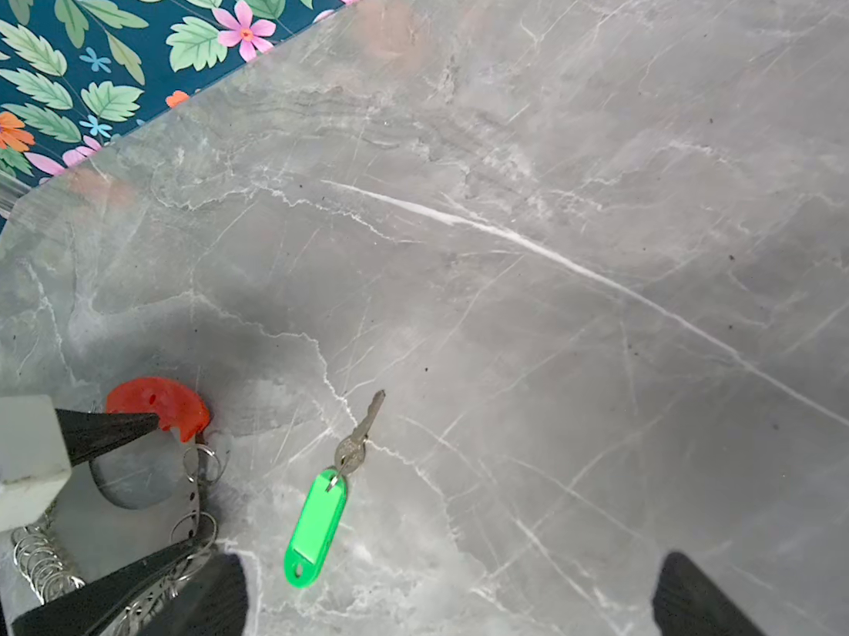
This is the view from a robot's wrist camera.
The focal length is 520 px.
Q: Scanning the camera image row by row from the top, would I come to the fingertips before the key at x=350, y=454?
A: No
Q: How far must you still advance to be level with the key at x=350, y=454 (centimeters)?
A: Roughly 12.4 centimeters
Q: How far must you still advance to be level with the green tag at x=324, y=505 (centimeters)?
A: Roughly 11.0 centimeters
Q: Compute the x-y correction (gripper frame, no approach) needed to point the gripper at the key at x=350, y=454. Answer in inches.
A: 1.7 inches to the left; 3.6 inches down
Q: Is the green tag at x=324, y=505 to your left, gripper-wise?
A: Yes
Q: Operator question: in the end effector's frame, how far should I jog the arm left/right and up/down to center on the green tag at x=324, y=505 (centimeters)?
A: 5.4 centimeters to the left; 10.8 centimeters down
